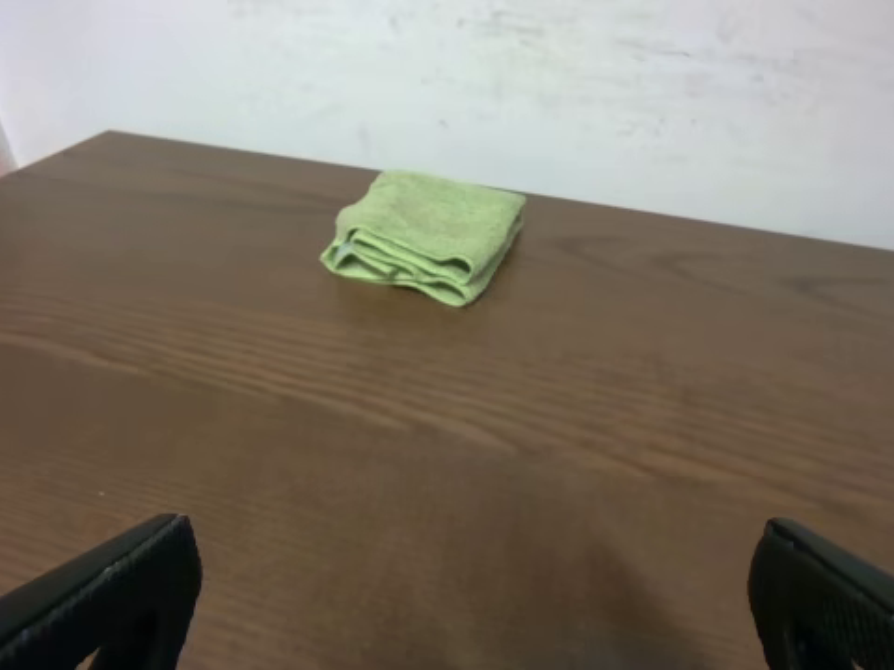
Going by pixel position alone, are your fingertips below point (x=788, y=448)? yep
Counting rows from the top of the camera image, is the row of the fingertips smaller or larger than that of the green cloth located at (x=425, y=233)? larger
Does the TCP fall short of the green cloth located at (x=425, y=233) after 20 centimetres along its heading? yep
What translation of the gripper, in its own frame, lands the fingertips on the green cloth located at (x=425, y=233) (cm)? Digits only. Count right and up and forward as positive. (-3.5, -6.0, 37.3)
